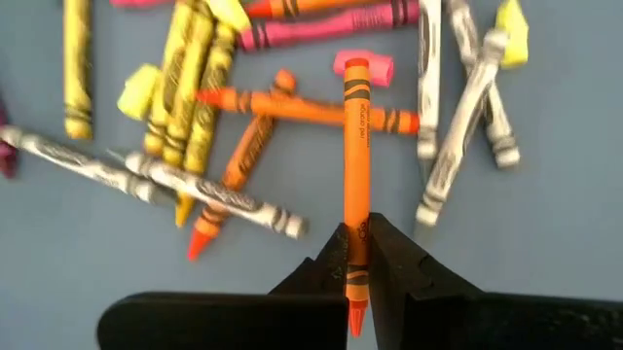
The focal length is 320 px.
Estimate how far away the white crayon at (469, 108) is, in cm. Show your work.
True size ≈ 7.9 cm
Endpoints: (424, 223), (500, 31)
Size in the image = √((500 − 424)² + (223 − 31)²) = 206 px
Depth = focal length × true size / size in the image = 320 × 7.9 / 206 = 12.3 cm
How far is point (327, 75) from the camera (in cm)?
14.1
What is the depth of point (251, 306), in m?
0.034
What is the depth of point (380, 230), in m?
0.090
